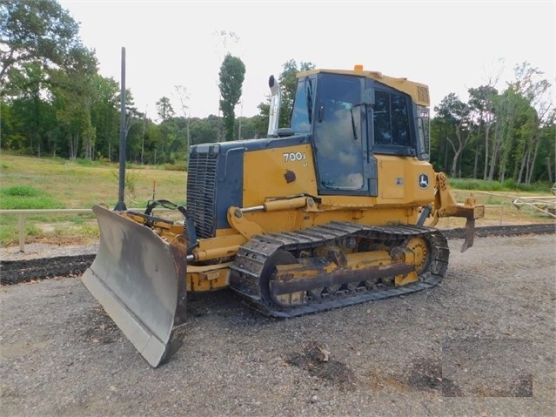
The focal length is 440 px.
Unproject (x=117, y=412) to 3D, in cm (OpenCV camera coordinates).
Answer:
(-112, 141, 307)

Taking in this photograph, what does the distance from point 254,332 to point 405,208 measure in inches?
127

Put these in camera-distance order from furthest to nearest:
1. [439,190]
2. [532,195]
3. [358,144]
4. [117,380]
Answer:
[532,195]
[439,190]
[358,144]
[117,380]

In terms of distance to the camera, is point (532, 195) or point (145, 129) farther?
point (145, 129)

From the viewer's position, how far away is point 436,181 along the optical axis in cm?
712

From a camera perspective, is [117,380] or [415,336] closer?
[117,380]

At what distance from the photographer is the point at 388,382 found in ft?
11.8

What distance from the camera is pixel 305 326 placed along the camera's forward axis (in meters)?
4.70

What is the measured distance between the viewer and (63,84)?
27.1m

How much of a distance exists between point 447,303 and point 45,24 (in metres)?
28.1

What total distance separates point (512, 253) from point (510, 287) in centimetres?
316

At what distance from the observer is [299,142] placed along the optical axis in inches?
217

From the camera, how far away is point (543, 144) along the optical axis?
53406mm

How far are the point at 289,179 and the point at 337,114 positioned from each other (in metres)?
1.10

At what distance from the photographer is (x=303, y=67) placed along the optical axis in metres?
40.0

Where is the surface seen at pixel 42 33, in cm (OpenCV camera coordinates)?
(-1368, -1015, 2569)

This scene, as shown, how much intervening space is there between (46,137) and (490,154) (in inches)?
2312

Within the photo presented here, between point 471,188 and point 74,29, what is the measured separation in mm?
31144

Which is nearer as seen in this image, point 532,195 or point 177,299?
point 177,299

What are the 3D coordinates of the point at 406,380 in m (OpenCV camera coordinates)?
(1.06, 1.42, 3.66)

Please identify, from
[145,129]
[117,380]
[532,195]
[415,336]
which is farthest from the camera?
[145,129]

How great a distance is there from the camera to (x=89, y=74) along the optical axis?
2764 cm

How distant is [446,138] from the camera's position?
60.0 m
